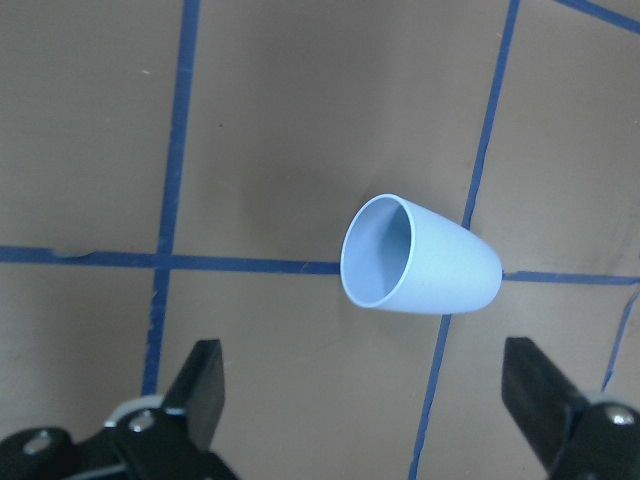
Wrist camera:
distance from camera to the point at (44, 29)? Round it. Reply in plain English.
Looks like 0.26 metres.
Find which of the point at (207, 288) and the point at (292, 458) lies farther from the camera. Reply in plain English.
The point at (292, 458).
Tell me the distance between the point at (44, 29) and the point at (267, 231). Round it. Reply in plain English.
Somewhere around 0.18 metres.
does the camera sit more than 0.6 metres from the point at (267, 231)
no
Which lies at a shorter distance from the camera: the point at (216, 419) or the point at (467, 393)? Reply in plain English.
The point at (216, 419), by the look of it.
